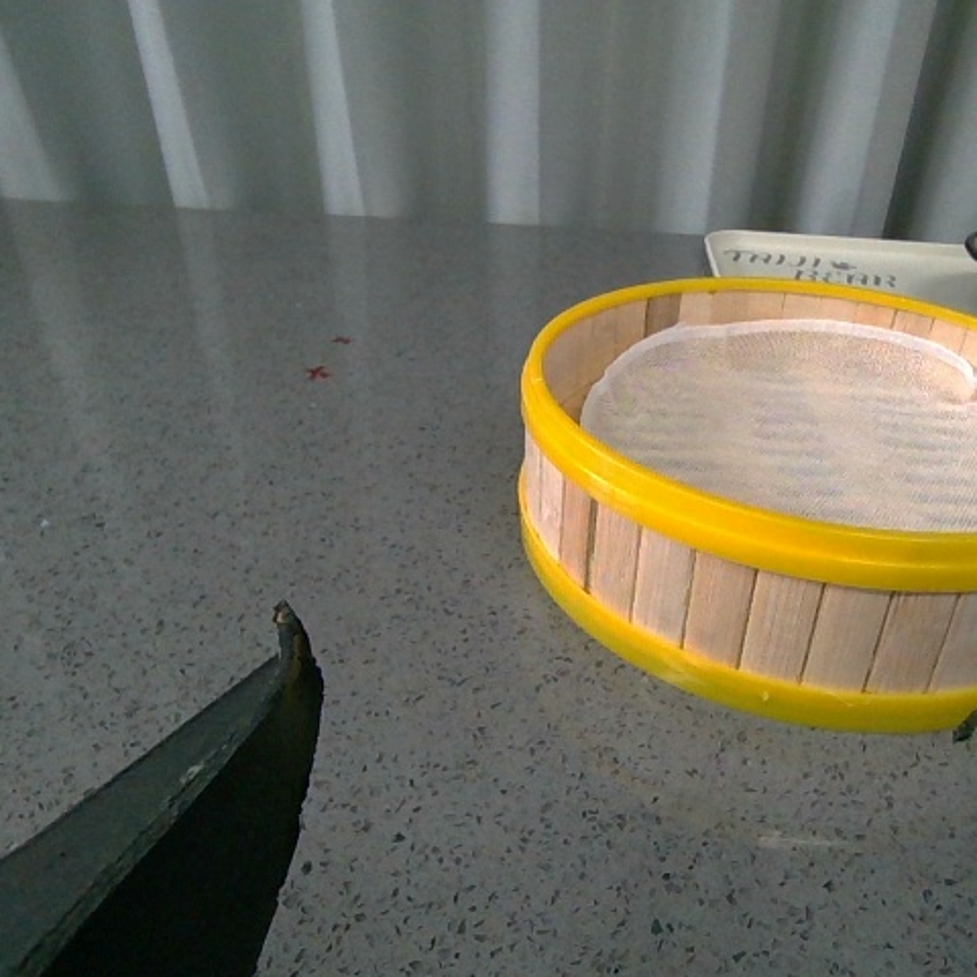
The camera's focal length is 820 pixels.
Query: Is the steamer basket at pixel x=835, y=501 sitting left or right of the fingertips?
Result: Right, judging by the image.
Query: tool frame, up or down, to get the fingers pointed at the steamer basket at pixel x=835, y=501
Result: The gripper should go down.
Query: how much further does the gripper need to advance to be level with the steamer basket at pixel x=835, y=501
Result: 0.174 m forward.
